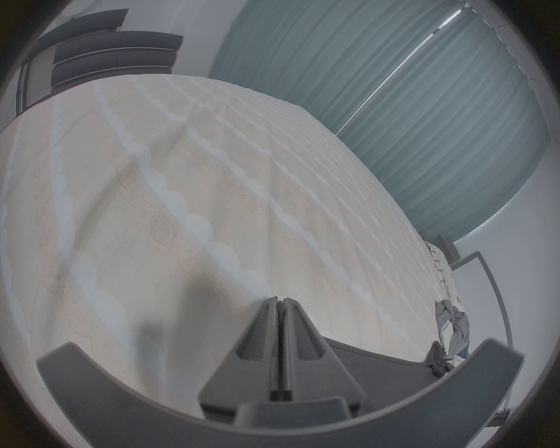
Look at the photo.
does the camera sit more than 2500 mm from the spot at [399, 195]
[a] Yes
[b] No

[b]

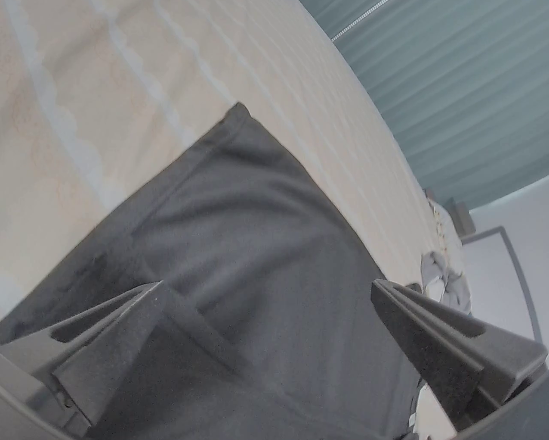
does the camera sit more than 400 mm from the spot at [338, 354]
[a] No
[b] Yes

[a]

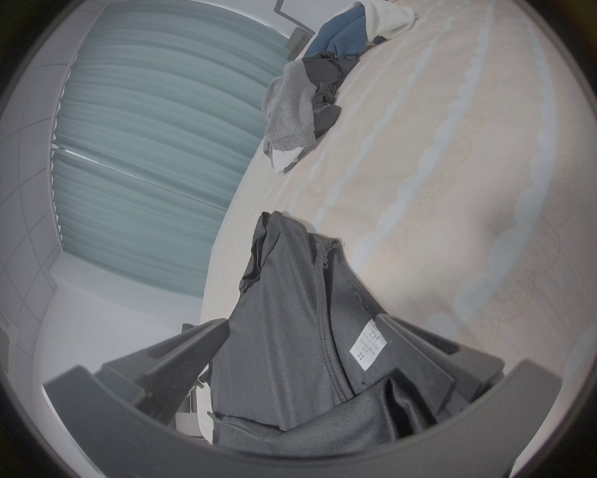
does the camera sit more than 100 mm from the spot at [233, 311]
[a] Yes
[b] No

[a]

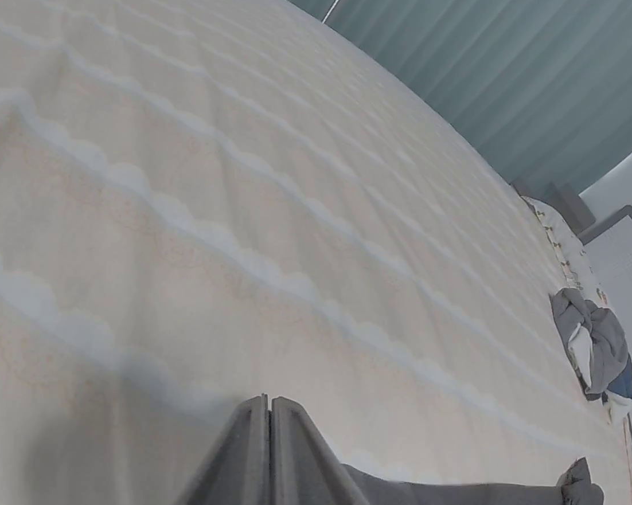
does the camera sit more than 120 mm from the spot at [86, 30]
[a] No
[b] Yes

[b]

